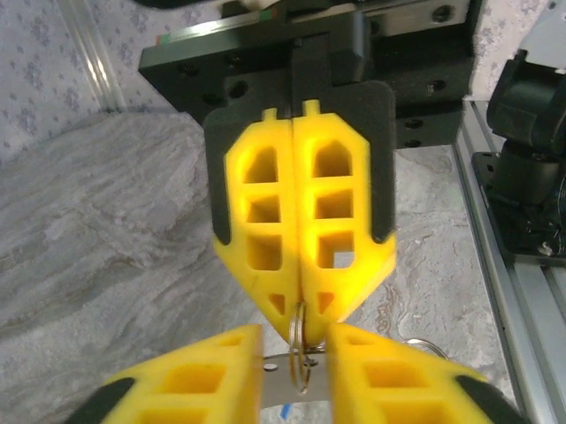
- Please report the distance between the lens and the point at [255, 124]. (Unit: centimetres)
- about 9.4 centimetres
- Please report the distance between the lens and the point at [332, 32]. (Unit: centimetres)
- about 8.9 centimetres
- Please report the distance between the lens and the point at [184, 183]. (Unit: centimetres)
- about 47.6 centimetres
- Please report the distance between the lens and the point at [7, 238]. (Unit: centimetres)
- about 40.8 centimetres
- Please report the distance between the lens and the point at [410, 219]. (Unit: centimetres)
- about 37.7 centimetres
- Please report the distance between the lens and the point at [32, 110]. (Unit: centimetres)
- about 64.0 centimetres
